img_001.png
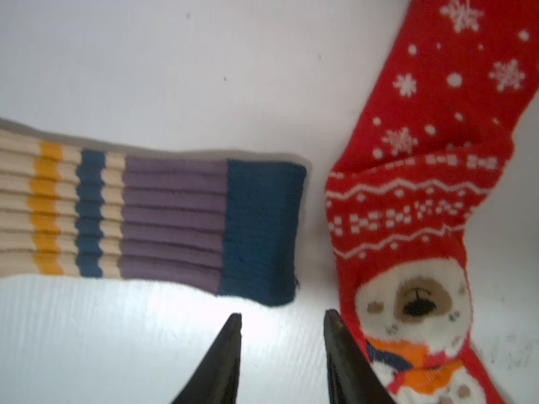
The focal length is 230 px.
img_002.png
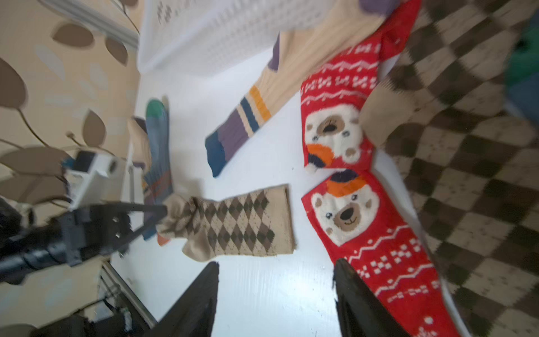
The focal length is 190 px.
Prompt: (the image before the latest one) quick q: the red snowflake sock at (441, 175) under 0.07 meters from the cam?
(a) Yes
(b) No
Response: b

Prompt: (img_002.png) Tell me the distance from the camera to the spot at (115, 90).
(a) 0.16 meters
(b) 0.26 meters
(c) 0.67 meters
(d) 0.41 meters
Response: c

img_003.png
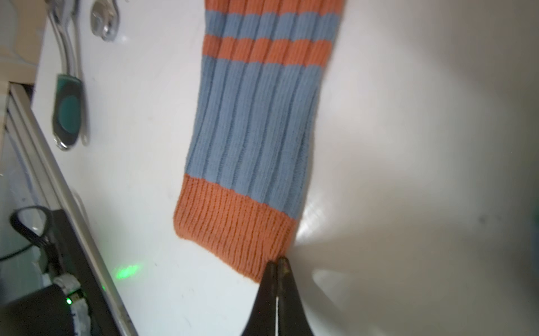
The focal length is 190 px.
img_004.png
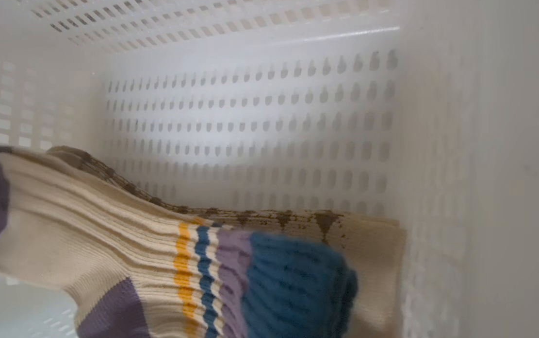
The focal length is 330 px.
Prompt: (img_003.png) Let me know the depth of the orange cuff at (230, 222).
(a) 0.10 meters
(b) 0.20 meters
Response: a

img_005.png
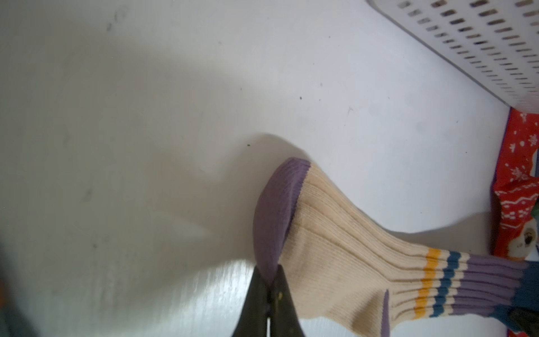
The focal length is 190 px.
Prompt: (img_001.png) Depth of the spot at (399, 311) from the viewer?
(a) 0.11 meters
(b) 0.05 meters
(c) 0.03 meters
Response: a

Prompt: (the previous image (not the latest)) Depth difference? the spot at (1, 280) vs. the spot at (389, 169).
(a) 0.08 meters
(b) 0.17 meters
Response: a

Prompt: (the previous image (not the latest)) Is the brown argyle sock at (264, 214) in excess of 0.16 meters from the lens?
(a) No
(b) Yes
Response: b

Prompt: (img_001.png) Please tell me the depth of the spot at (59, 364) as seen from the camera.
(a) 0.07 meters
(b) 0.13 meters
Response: b

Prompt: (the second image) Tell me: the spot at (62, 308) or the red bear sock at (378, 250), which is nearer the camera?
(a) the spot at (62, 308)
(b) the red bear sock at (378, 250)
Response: b

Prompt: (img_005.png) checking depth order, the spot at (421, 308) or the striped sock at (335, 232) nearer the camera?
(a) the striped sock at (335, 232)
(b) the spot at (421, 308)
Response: a

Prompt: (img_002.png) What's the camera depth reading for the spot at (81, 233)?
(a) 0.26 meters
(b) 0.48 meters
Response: a

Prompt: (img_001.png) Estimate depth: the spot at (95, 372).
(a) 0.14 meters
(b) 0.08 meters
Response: a

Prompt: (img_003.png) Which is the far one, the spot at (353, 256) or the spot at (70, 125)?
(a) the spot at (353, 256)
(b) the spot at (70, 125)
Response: b

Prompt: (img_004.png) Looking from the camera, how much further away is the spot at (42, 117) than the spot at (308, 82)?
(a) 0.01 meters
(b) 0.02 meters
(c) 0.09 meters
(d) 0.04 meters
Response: c

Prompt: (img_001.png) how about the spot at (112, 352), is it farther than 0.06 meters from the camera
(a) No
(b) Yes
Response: b

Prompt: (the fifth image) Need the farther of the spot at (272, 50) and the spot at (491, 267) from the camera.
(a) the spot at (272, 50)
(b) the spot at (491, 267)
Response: b

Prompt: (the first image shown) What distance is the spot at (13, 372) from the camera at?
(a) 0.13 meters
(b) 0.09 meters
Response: a

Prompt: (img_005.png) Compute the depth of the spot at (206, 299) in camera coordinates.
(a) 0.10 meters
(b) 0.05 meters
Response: a

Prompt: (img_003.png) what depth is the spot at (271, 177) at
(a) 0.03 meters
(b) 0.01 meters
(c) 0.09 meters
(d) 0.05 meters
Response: c

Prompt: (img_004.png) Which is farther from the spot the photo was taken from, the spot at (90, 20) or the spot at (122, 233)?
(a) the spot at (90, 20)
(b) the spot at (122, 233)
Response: a

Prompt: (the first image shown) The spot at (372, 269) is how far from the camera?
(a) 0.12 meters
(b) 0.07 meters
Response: a

